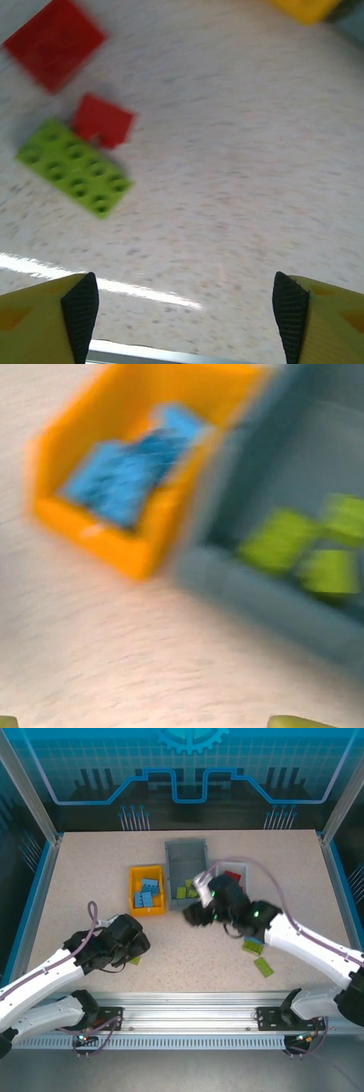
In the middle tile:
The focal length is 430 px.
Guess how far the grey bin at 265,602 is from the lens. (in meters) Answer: ~0.269 m
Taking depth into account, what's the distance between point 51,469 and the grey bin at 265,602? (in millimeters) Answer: ~193 mm
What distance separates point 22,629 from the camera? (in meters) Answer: ~0.327 m
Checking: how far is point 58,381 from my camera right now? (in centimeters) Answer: ~46.4 cm
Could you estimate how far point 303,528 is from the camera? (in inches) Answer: ~13.0 in
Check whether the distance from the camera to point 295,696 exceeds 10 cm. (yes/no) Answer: yes
